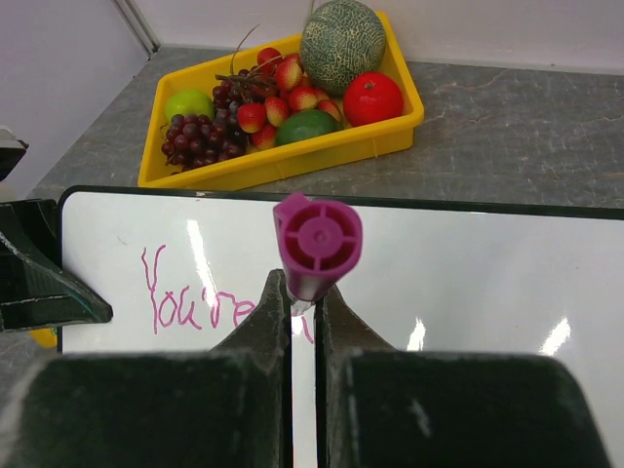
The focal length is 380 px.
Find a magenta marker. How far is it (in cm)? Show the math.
Pixel: (319, 231)
Edge pixels: (281, 257), (362, 238)
Span in the image = sqrt((362 - 281)**2 + (257 - 238)**2) = 83 px
Physical span ~ 1.4 cm
Depth = focal length * physical span / span in the image = 380 * 1.4 / 83 = 6.4 cm
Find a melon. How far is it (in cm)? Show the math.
Pixel: (343, 38)
Edge pixels: (305, 69), (376, 17)
Span in the image = sqrt((376 - 305)**2 + (69 - 17)**2) = 88 px
Physical span ~ 11.2 cm
Depth = focal length * physical span / span in the image = 380 * 11.2 / 88 = 48.4 cm
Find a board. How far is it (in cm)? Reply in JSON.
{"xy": [451, 277], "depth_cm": 21.8}
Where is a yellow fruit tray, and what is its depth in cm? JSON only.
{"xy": [349, 145], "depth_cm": 46.9}
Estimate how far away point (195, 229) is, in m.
0.277
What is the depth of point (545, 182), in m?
0.424
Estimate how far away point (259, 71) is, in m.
0.542
